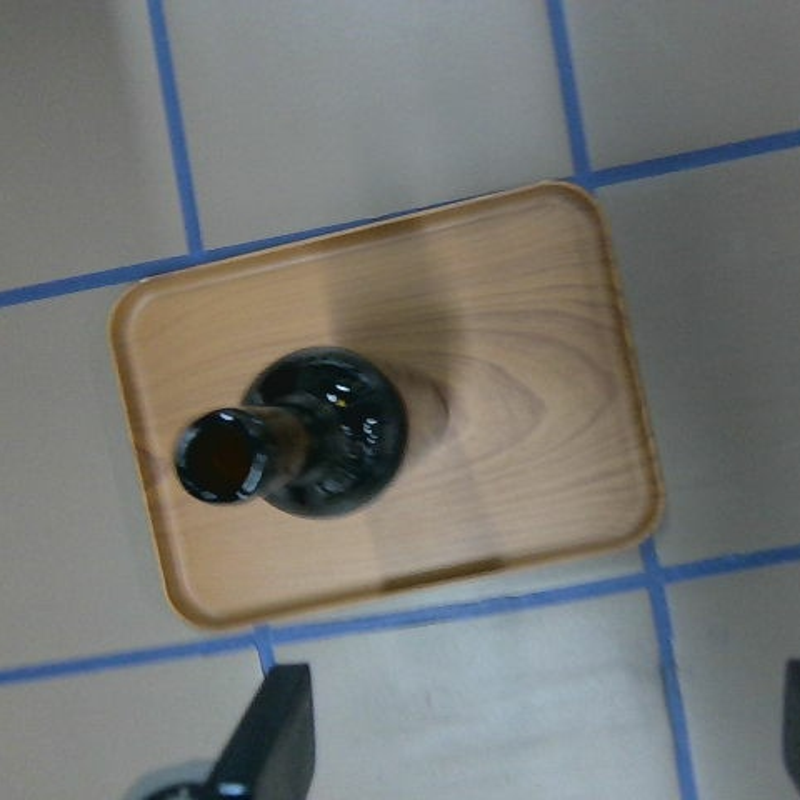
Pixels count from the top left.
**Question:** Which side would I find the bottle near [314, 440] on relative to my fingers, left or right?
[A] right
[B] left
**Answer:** B

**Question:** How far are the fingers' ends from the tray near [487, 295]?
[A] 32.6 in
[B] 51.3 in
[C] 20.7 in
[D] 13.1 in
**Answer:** D

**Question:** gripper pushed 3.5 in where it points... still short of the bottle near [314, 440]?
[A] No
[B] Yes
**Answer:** B

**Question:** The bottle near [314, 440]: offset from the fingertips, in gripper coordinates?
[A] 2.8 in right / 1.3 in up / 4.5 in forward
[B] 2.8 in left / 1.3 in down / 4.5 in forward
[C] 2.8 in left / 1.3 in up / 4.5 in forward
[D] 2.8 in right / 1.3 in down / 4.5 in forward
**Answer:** C

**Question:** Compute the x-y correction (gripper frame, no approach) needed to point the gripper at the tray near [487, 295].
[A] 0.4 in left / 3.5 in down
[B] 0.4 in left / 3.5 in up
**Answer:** B

